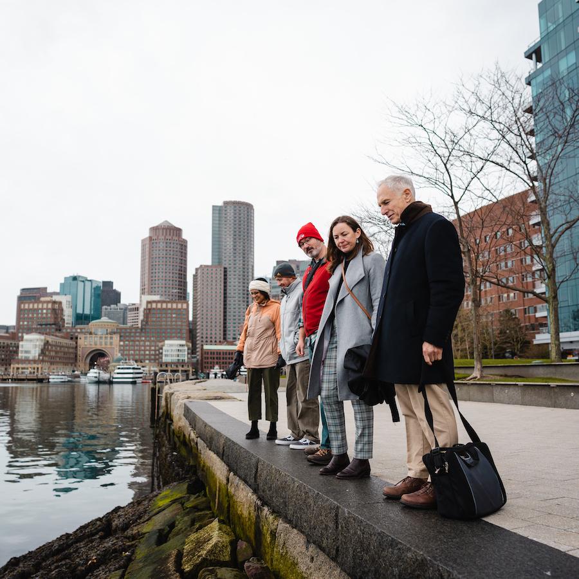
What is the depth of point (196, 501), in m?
6.074
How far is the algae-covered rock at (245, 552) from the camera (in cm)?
385.4
